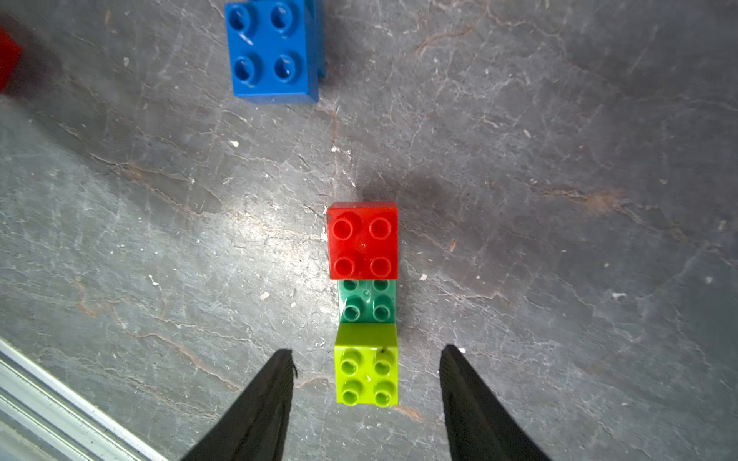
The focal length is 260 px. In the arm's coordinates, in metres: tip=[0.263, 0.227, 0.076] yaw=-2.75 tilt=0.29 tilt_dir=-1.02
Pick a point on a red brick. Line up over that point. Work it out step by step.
Red brick: pixel (362, 239)
Going straight down, the gripper lands at: (369, 307)
Gap right in the picture ≈ -0.003 m
Gap up in the picture ≈ 0.040 m
Picture right, in the arm's axes = (cos(yaw), sin(yaw)) = (cos(-2.75), sin(-2.75)) = (-0.924, -0.382)
Picture up, in the arm's axes = (-sin(yaw), cos(yaw)) = (0.382, -0.924)
Move = gap right × picture right + gap up × picture up = -0.003 × (-0.924, -0.382) + 0.040 × (0.382, -0.924) = (0.018, -0.036) m
Target = tip + move = (0.263, 0.227) + (0.018, -0.036) = (0.281, 0.191) m
Distance to move = √(0.018² + (-0.036)²) = 0.040 m
Lined up already (within 0.02 m)? 0.040 ≥ 0.02, so no
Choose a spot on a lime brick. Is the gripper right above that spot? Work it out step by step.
Lime brick: pixel (366, 365)
Going straight down, the gripper lands at: (369, 307)
Gap right in the picture ≈ -0.001 m
Gap up in the picture ≈ -0.020 m
Picture right, in the arm's axes = (cos(yaw), sin(yaw)) = (cos(-2.75), sin(-2.75)) = (-0.924, -0.382)
Picture up, in the arm's axes = (-sin(yaw), cos(yaw)) = (0.382, -0.924)
Move = gap right × picture right + gap up × picture up = -0.001 × (-0.924, -0.382) + (-0.020) × (0.382, -0.924) = (-0.007, 0.019) m
Target = tip + move = (0.263, 0.227) + (-0.007, 0.019) = (0.256, 0.246) m
Distance to move = √((-0.007)² + 0.019²) = 0.02025 m
Lined up (within 0.02 m)? 0.02025 ≥ 0.02, so no
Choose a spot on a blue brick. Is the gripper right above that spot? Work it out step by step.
Blue brick: pixel (275, 52)
Going straight down, the gripper lands at: (369, 307)
Gap right in the picture ≈ -0.037 m
Gap up in the picture ≈ 0.109 m
Picture right, in the arm's axes = (cos(yaw), sin(yaw)) = (cos(-2.75), sin(-2.75)) = (-0.924, -0.382)
Picture up, in the arm's axes = (-sin(yaw), cos(yaw)) = (0.382, -0.924)
Move = gap right × picture right + gap up × picture up = -0.037 × (-0.924, -0.382) + 0.109 × (0.382, -0.924) = (0.076, -0.087) m
Target = tip + move = (0.263, 0.227) + (0.076, -0.087) = (0.339, 0.140) m
Distance to move = √(0.076² + (-0.087)²) = 0.116 m
Lined up (within 0.02 m)? 0.116 ≥ 0.02, so no
